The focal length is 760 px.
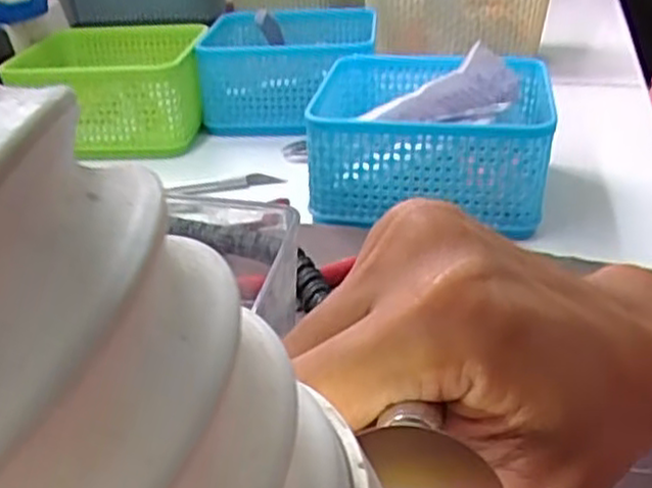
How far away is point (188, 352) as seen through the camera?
2.63 inches

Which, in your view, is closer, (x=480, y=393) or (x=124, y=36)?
(x=480, y=393)

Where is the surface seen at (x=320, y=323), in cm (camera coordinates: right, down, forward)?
(-0.1, 1.9, 18.3)

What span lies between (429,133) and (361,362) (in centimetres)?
25.5

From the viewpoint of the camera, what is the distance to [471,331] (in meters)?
0.159

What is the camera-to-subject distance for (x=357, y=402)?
0.528 feet

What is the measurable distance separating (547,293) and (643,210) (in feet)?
0.937

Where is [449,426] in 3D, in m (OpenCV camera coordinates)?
(0.027, 0.041, 0.168)

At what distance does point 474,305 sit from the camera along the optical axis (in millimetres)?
160

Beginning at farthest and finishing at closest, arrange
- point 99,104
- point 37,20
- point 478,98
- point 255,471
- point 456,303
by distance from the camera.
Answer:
point 37,20 → point 99,104 → point 478,98 → point 456,303 → point 255,471

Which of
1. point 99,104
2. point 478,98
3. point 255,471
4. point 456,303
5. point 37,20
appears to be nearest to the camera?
point 255,471

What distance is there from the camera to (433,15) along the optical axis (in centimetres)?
68.8

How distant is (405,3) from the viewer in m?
0.680

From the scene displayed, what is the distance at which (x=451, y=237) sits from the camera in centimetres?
17.6

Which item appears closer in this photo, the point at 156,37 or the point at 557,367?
the point at 557,367

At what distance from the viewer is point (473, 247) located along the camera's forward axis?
17.5 centimetres

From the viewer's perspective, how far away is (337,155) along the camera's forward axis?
16.24 inches

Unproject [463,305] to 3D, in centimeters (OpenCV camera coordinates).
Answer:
(2.8, 1.3, 15.9)

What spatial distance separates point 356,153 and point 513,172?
0.081 meters

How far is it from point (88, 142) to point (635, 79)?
0.444m

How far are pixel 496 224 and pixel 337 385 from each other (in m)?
0.274

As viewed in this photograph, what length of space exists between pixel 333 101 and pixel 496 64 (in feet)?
0.385

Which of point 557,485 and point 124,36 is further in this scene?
point 124,36
